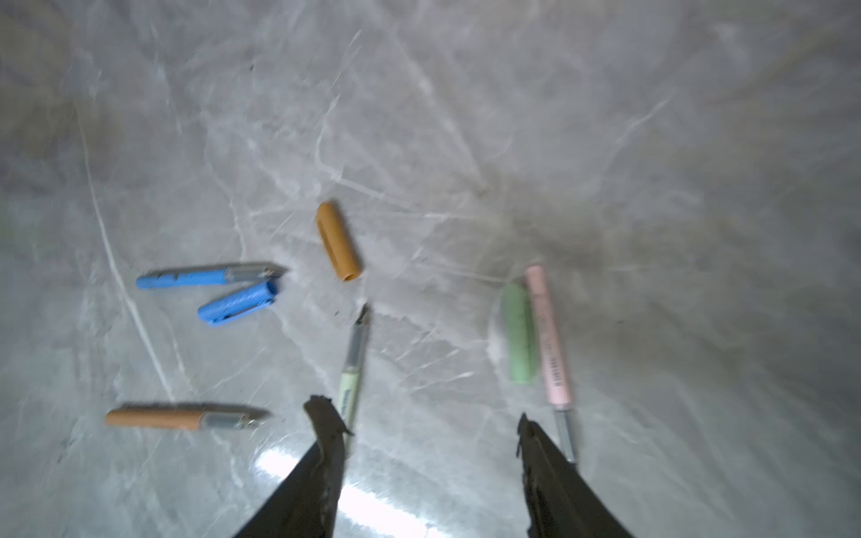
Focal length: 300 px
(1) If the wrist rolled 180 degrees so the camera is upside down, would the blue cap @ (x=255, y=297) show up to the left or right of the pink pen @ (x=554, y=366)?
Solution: Right.
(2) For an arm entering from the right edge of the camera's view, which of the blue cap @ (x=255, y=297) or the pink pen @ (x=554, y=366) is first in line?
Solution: The pink pen.
